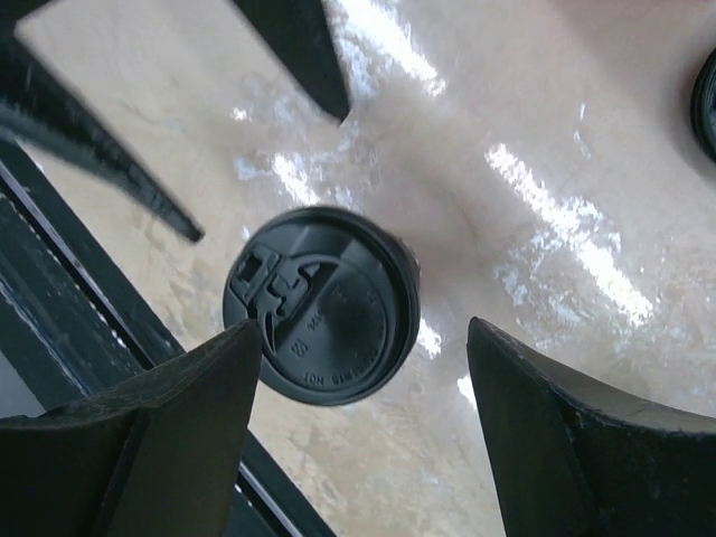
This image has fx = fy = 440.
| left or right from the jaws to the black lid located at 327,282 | Left. |
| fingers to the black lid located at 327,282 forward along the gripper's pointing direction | 3.3 cm. |
